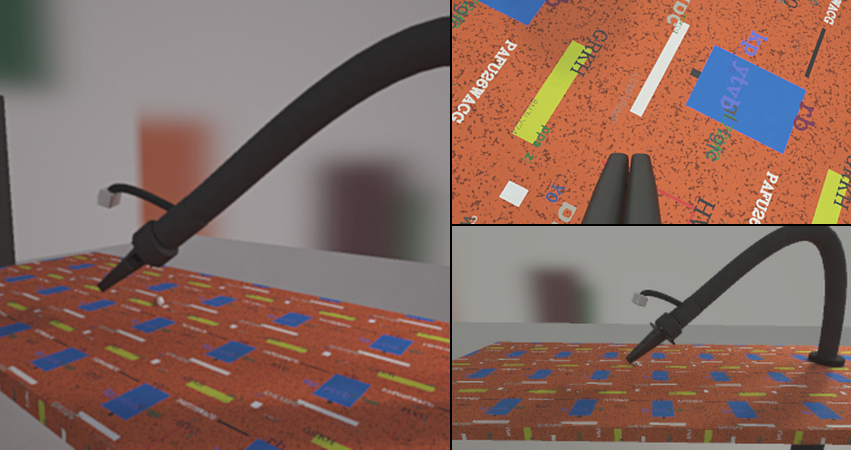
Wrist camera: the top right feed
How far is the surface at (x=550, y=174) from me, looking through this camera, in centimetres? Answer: About 17.8 centimetres.
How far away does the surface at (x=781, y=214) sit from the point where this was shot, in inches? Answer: About 7.3 inches.
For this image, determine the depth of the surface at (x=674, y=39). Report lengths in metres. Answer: About 0.210 metres.
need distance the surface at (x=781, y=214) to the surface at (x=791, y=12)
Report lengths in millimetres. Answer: About 121 millimetres.
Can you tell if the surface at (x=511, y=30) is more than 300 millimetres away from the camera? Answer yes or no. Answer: No.
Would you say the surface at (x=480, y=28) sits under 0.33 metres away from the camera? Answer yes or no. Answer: Yes.
